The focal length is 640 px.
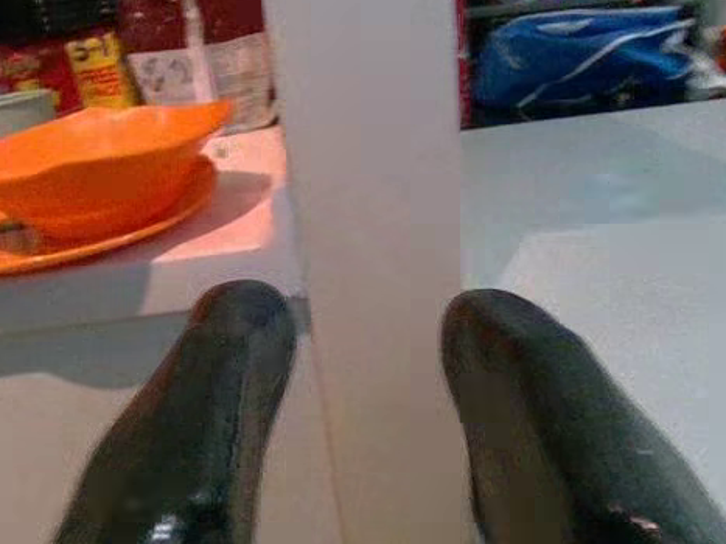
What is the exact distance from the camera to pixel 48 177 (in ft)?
0.974

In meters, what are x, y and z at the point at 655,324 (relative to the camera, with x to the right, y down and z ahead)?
(0.172, 0.031, 0.388)

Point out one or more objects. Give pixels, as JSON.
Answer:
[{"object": "orange bowl", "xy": [70, 162]}]

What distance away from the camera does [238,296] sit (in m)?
0.094

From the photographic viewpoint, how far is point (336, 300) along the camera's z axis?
1.203 feet

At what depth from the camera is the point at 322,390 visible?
1.305 feet

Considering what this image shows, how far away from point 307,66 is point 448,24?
0.069 metres

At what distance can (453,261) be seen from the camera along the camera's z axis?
0.360 m

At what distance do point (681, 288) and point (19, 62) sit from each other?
64.5cm

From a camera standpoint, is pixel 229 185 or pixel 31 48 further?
pixel 31 48

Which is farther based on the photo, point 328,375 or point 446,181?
point 328,375

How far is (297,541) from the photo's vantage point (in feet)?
1.514

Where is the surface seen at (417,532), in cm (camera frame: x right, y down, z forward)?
(3.8, 18.6, 46.2)

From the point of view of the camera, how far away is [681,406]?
319 mm

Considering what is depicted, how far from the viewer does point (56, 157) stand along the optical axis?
43.7 centimetres

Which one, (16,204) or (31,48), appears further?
(31,48)

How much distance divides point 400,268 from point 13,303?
0.715 ft

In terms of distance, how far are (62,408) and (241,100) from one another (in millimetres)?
365
